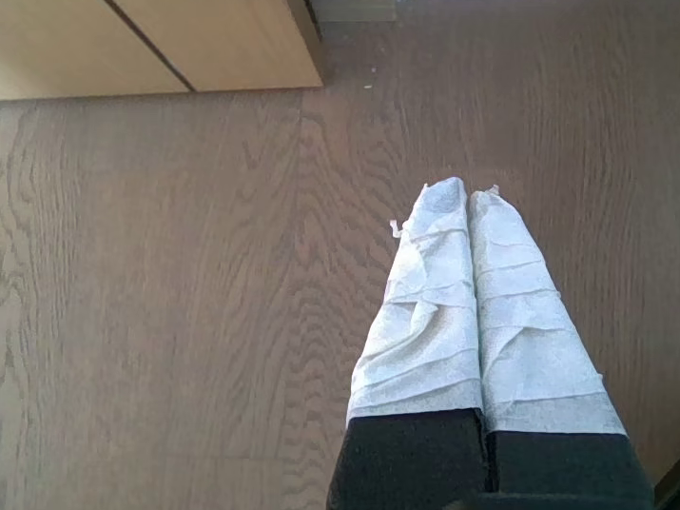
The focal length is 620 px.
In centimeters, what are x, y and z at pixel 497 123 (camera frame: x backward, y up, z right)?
(-70.8, 15.6, 18.7)

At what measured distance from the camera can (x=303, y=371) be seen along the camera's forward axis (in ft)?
2.282

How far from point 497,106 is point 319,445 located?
1.431ft

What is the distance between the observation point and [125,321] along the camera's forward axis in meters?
0.737

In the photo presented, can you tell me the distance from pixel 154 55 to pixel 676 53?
596 mm

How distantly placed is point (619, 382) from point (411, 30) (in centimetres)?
47.5

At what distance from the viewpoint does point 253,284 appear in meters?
0.720

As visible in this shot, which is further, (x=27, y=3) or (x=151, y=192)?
(x=151, y=192)

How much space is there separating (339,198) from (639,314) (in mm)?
361

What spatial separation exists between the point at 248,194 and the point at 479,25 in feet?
1.138

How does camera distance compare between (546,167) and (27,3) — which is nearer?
(27,3)

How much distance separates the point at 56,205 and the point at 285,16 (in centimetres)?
38.2

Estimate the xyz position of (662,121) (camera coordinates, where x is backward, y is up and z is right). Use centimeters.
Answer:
(-67.9, 15.6, 37.7)

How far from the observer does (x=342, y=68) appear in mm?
747

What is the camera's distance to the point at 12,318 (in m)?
0.759

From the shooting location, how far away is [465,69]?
724mm

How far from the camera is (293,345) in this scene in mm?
702

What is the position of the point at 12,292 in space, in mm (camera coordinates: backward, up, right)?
(-764, -43, -378)

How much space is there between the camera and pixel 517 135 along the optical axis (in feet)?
2.305

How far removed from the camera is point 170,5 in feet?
1.866
